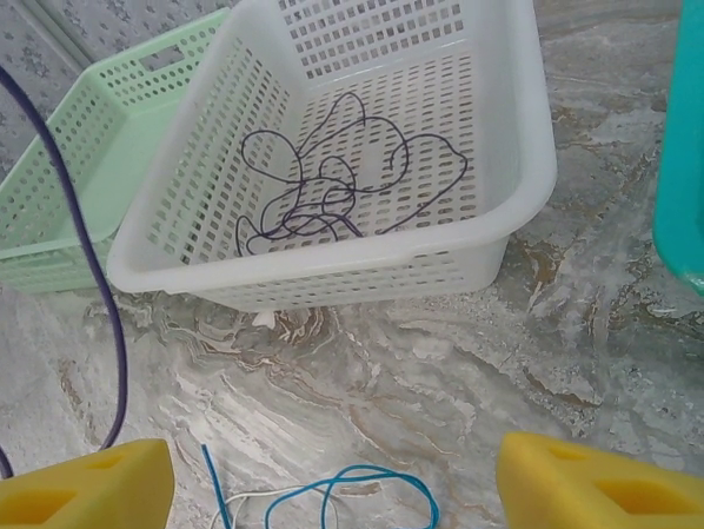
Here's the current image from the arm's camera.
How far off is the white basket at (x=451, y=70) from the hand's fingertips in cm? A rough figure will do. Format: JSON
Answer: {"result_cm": 41}
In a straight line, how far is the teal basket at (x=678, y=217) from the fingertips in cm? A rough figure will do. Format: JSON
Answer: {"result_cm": 15}
